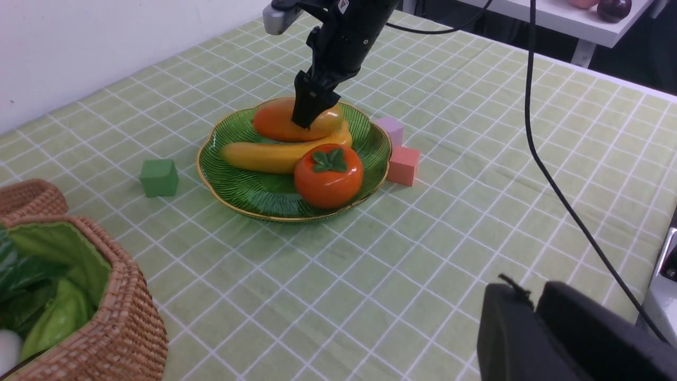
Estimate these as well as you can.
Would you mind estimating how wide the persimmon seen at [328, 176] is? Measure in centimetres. about 8.8 centimetres
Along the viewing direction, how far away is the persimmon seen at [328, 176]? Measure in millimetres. about 587 millimetres
